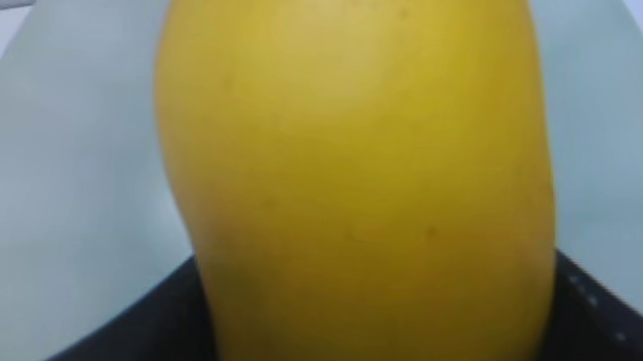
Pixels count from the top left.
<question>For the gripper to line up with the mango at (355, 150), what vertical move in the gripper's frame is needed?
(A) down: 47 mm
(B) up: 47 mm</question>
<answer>B</answer>
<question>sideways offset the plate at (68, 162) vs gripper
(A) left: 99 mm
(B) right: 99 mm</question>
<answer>A</answer>
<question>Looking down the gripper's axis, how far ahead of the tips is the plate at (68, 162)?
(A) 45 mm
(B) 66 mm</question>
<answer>B</answer>
